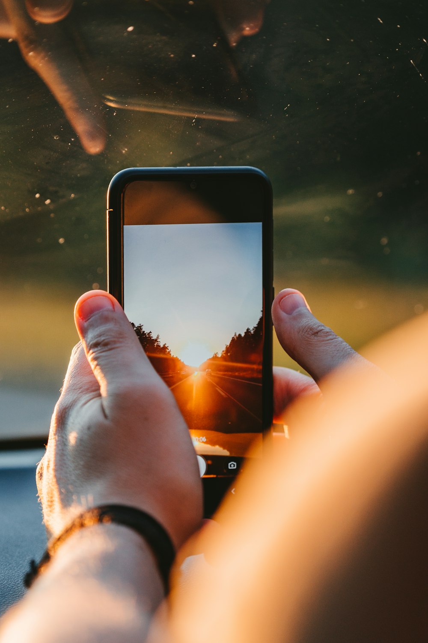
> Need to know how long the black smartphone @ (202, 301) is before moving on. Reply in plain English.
Maybe 5.9 inches.
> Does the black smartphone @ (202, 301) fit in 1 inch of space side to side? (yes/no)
No.
